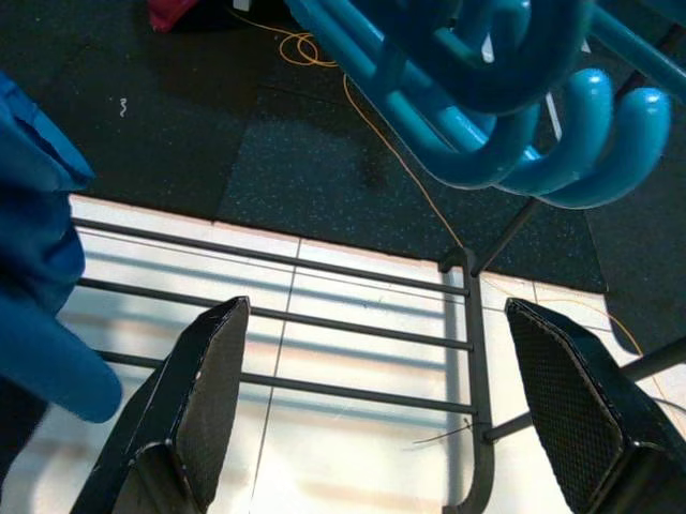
does the spot at (77, 66) sit further than 30in away from the lens
Answer in JSON.
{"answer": true}

Is it the case that the spot at (445, 373) is closer to the camera than the spot at (548, 399)? Answer in JSON.
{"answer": false}

what depth is the spot at (199, 214) at
Answer in inches. Round it. Answer in JSON.
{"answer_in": 34}

Report the depth value at the spot at (277, 305). Answer in inches. Round it. Answer in JSON.
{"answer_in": 32}

What's the distance between the spot at (277, 305) and the spot at (445, 373)? Answer in inches. Round it. Answer in JSON.
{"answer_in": 13}

Estimate depth: the spot at (288, 295). Answer in inches. Round it. Answer in JSON.
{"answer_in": 32}

